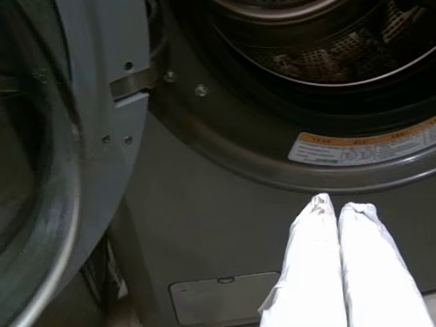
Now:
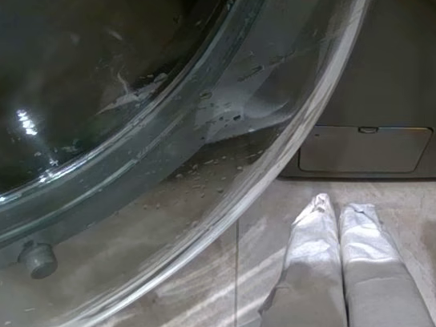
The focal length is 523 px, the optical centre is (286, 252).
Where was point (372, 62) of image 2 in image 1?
[210, 223]
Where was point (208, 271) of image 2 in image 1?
out of view
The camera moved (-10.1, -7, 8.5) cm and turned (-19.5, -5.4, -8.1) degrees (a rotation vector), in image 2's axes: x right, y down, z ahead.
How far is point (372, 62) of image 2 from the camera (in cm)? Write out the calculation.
Match in image 1: (210, 223)
Lens distortion: small
Corrected for the turn = (210, 223) rotated by (19.5, 5.4, 8.1) degrees = (274, 27)
Shift in x = 274 - 372 = -98 px
Pixels from centre = 274 - 286 = -12 px
Depth = (focal length × move right - pixels from centre × move ahead) / shift = (523 × (-10.1) - (-12) × 8.5) / (-98) = (-5282.3 - (-102)) / (-98) = -5180.3 / (-98) = 52.9 cm
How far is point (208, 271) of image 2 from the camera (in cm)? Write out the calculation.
Match in image 1: out of view, so can't triangulate
Depth by eye ≈ 72.3 cm
